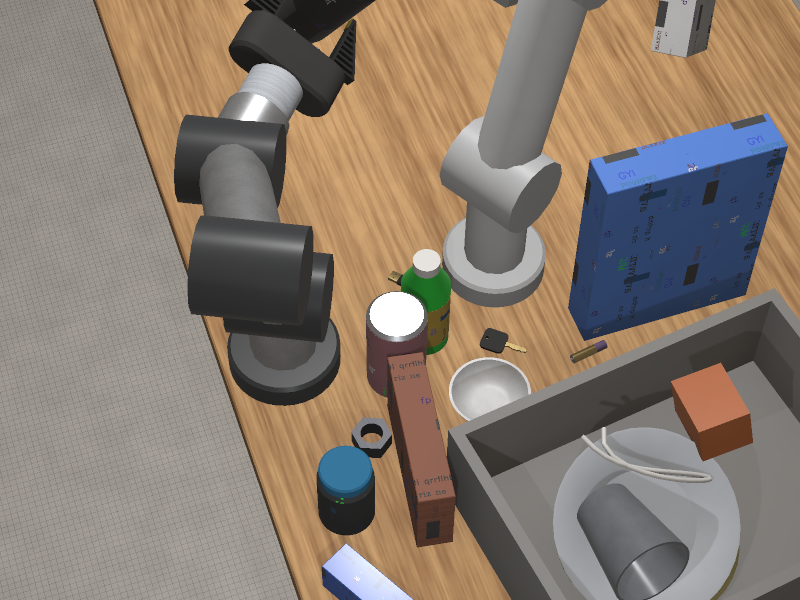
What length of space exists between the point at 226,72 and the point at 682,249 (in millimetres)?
664

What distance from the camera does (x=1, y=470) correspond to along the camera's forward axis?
270.2 centimetres

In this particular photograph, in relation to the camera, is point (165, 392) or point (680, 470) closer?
point (680, 470)

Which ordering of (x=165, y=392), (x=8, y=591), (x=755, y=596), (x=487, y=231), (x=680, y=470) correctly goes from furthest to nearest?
1. (x=165, y=392)
2. (x=8, y=591)
3. (x=487, y=231)
4. (x=680, y=470)
5. (x=755, y=596)

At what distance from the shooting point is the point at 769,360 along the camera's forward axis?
1.965 metres

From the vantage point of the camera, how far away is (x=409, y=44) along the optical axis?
7.502 ft

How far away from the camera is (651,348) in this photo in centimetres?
187.0

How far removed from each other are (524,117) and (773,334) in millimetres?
370

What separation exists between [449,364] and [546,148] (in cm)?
34.3

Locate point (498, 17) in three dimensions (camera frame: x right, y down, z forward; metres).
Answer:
(0.129, -0.370, 2.316)

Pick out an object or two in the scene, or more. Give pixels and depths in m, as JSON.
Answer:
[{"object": "nut", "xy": [375, 428], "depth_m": 1.938}, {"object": "jar", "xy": [346, 490], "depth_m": 1.797}]

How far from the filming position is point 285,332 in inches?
73.61

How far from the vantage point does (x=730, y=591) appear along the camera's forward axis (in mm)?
1836

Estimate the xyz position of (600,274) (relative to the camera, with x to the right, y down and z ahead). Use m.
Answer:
(0.217, -0.028, 1.918)

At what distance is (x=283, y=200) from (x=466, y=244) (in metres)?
0.248

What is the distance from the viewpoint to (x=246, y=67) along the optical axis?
195.8 cm

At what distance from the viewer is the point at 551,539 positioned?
1869mm

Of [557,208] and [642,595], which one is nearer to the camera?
[642,595]
